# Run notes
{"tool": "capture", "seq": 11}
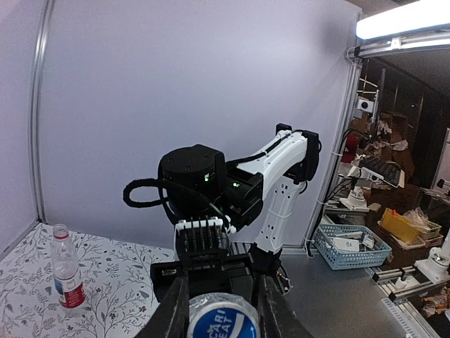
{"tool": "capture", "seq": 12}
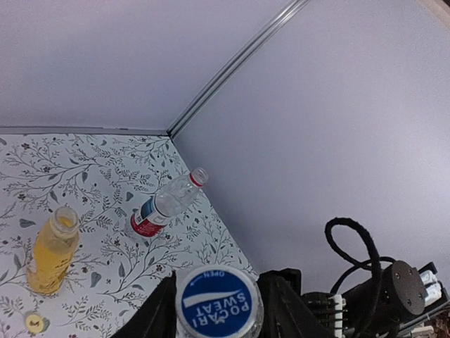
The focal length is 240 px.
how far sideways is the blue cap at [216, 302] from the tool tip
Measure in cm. My estimate is 0.2 cm left.
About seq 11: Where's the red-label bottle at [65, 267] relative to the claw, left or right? Looks like left.
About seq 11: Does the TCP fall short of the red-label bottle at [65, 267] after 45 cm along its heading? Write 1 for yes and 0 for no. 0
